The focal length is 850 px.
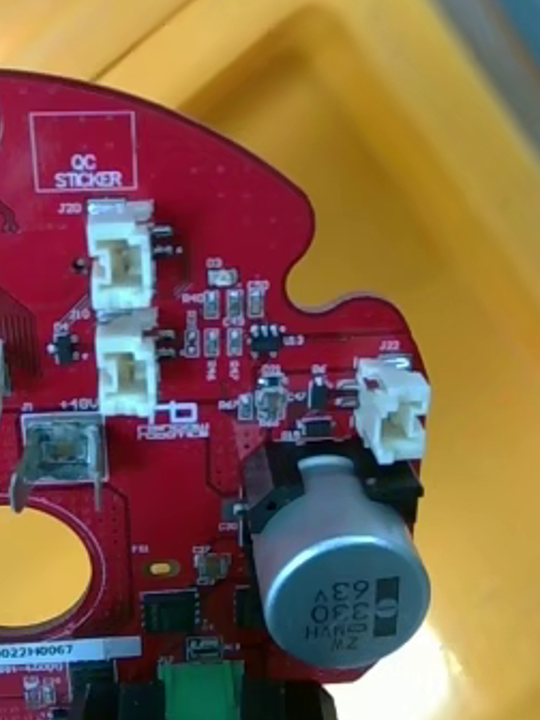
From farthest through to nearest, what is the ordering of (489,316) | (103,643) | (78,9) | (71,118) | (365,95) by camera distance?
1. (489,316)
2. (365,95)
3. (78,9)
4. (103,643)
5. (71,118)

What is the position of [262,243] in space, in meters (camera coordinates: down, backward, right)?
(-0.013, -0.093, -0.001)

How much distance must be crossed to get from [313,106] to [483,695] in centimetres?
20.8

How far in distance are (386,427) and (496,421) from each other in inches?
7.25

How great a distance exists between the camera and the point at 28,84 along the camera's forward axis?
81 mm

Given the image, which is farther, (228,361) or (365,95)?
(365,95)

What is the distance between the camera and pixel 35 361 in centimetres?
9.4

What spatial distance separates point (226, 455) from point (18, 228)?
0.119 ft

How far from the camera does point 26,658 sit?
10.9cm

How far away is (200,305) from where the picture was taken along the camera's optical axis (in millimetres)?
94

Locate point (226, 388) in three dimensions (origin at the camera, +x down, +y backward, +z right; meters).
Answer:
(0.003, -0.099, -0.005)

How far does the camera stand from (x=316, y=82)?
23.6cm

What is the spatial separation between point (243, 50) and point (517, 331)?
132mm

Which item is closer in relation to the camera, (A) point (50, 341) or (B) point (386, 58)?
(A) point (50, 341)

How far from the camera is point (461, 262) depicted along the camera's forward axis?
254 millimetres

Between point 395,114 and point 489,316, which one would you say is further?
point 489,316

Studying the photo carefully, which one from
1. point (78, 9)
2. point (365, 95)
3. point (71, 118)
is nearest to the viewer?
point (71, 118)

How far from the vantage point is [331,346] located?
9.9cm

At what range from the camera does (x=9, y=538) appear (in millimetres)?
271

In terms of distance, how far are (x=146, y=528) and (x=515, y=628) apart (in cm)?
22.5

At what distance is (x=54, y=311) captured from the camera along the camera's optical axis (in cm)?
9.2

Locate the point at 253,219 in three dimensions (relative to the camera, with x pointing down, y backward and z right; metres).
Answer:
(-0.015, -0.091, -0.002)
